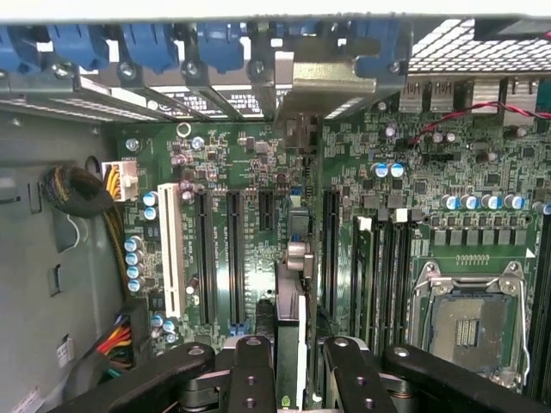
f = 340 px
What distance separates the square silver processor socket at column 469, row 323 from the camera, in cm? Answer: It's about 22.9 cm away.
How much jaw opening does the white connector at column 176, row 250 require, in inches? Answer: 0.5 in
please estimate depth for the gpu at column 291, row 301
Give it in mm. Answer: I'd estimate 138 mm.
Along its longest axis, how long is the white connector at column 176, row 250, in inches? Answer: close to 3.4 in
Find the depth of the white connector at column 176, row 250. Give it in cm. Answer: I'd say 21.3 cm.
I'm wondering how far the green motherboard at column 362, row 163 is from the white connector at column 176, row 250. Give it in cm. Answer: Roughly 12.9 cm.
